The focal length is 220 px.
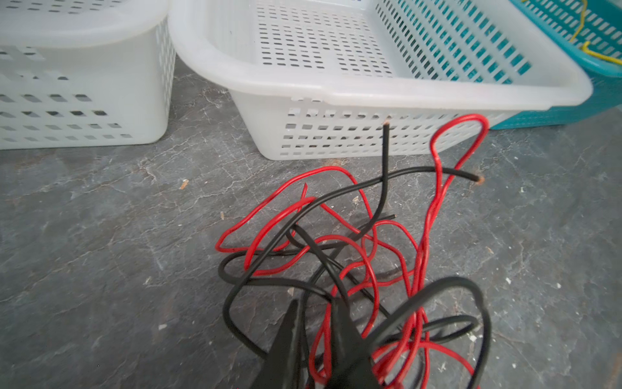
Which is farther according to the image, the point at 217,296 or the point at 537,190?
the point at 537,190

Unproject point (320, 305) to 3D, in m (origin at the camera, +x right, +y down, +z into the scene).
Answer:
(0.004, 0.074, 0.148)

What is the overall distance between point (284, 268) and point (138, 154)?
0.471 feet

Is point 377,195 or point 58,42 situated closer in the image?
point 58,42

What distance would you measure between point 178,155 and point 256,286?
0.118 m

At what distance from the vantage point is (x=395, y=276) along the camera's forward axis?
16.8 cm

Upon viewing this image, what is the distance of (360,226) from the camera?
0.592ft

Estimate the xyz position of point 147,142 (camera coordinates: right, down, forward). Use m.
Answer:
(-0.129, -0.033, 0.169)

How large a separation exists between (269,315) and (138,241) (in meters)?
0.098

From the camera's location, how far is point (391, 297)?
0.160 meters

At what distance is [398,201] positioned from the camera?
20.2cm

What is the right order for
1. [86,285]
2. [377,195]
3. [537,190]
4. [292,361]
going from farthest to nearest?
1. [537,190]
2. [377,195]
3. [86,285]
4. [292,361]

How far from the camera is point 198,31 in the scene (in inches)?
3.61

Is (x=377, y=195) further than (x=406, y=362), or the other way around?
(x=377, y=195)

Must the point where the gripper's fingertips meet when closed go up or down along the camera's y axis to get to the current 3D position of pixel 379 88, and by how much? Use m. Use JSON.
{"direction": "up", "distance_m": 0.091}

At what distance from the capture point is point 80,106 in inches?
4.67

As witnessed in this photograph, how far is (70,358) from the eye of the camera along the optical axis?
0.113m

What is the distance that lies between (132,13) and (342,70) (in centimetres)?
22.6

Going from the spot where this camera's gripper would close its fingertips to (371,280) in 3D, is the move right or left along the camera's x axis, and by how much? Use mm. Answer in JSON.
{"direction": "right", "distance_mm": 39}

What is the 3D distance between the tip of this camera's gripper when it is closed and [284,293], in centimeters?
5.8

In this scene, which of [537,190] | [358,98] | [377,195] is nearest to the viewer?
[358,98]

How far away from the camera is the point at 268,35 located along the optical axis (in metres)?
0.276

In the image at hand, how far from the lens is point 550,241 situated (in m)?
0.217

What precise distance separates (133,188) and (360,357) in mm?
180

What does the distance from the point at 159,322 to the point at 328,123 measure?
0.149m

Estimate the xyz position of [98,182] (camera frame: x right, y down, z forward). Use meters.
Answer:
(-0.155, -0.004, 0.156)

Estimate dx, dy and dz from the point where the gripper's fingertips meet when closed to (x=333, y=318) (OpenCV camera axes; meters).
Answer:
(0.007, -0.004, -0.013)
